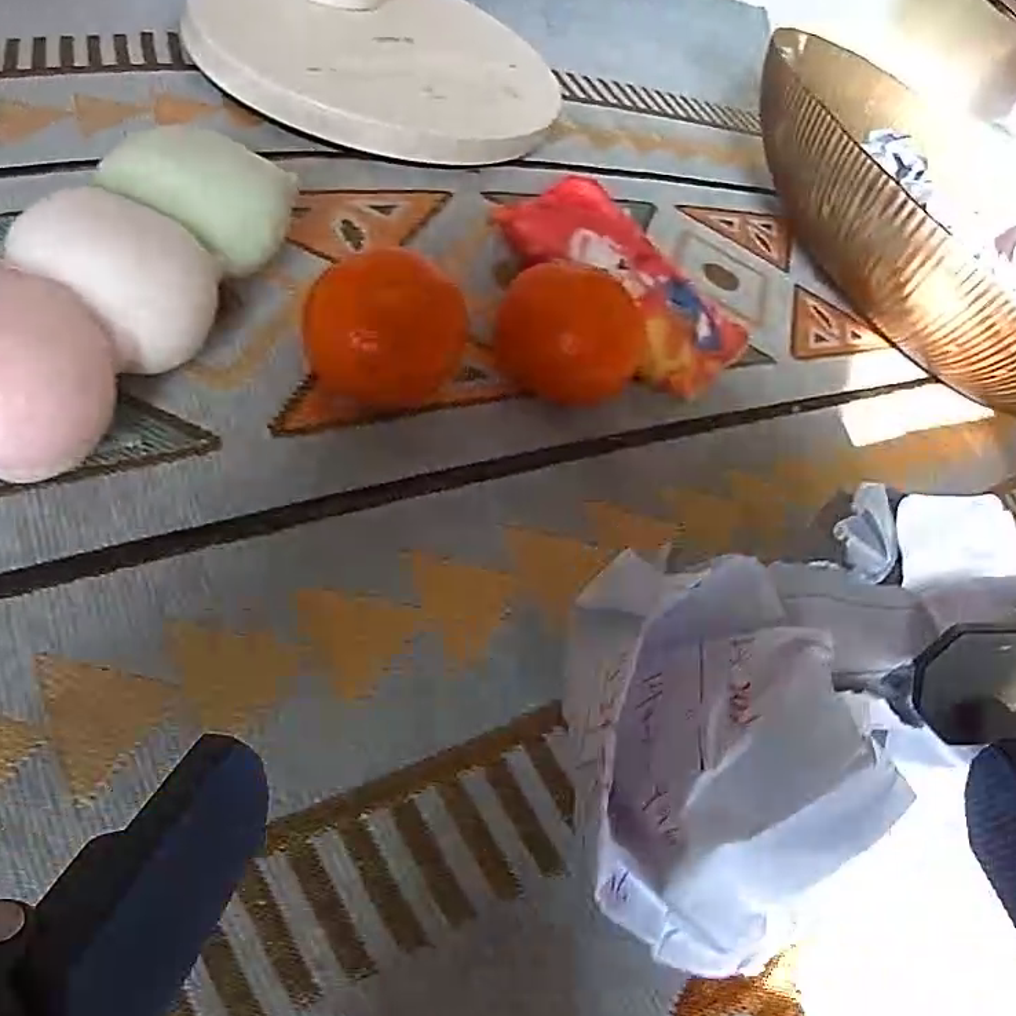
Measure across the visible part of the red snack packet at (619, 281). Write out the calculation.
Actual span: about 7.8 cm
Edge pixels: (534, 197), (715, 376)
Apparent span = sqrt((715 - 534)^2 + (376 - 197)^2) = 255 px
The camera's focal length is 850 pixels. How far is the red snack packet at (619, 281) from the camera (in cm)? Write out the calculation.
Distance from the camera = focal length * actual span / apparent span = 850 * 7.8 / 255 = 26.0 cm
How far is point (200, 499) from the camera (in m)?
0.157
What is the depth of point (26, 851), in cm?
10.2
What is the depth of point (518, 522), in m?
0.196
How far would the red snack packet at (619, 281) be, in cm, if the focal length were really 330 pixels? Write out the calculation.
Distance from the camera = focal length * actual span / apparent span = 330 * 7.8 / 255 = 10.1 cm
